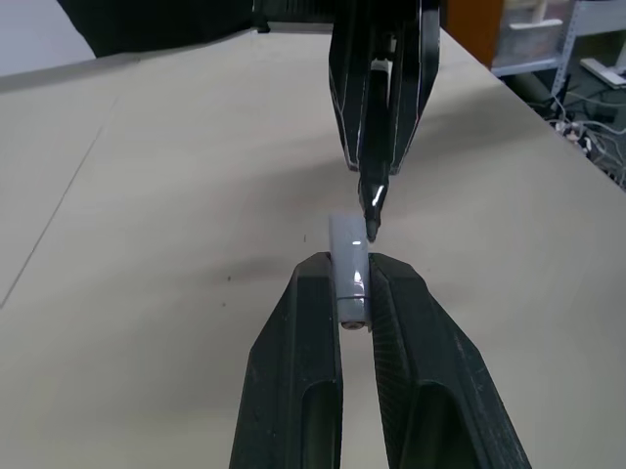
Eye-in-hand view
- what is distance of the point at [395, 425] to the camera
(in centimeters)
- The depth is 7 cm.
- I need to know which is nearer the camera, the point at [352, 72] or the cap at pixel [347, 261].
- The cap at pixel [347, 261], by the look of it.
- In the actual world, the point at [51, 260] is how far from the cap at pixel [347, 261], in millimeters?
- Straight line: 251 mm.
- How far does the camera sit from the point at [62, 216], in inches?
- The point at [62, 216] sits about 12 in away.
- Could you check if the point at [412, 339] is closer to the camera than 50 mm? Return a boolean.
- False
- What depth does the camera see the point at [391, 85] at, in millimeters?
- The depth is 124 mm.
